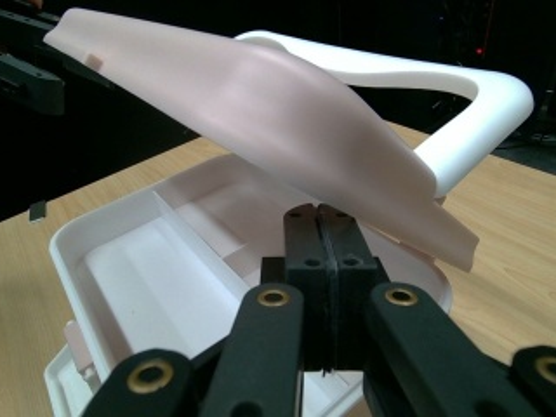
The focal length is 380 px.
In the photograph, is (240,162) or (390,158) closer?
(390,158)

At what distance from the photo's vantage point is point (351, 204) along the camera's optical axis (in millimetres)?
87

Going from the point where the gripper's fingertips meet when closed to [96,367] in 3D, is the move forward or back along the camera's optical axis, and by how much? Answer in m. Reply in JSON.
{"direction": "forward", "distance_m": 0.062}

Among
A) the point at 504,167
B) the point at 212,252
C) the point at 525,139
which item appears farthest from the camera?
the point at 525,139

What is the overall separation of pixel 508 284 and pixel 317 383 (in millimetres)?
248

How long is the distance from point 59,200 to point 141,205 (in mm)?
332

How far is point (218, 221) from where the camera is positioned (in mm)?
286

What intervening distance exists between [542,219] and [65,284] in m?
0.441

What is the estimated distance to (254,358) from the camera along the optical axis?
0.186ft

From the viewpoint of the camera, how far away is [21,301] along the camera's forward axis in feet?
1.284

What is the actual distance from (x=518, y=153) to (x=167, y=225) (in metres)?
1.797

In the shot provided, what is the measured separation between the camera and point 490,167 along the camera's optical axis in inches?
18.87

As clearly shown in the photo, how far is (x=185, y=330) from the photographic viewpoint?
21.1cm

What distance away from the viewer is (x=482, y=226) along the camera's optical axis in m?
0.396

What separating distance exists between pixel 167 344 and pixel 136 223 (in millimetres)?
113

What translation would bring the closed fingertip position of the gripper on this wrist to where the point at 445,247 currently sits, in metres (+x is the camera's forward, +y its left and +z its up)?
(0.008, -0.043, -0.006)

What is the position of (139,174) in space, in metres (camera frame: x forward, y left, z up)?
(0.578, 0.210, 0.052)

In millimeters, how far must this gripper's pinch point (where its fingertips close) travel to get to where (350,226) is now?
16

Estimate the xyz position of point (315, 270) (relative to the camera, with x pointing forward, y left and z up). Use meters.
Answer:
(0.079, -0.008, -0.013)

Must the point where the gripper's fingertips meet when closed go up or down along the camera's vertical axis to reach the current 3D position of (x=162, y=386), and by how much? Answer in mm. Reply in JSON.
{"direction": "down", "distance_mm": 19}

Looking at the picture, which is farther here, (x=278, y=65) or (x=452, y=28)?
(x=452, y=28)

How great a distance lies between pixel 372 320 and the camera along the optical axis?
0.071 m

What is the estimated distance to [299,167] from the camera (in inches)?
3.51

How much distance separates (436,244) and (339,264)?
5.1 cm

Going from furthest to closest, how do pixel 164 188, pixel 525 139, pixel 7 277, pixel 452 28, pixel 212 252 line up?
pixel 525 139
pixel 452 28
pixel 7 277
pixel 164 188
pixel 212 252

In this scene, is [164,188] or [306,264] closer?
[306,264]

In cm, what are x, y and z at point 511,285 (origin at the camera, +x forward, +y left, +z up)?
(33.2, -20.9, -6.9)
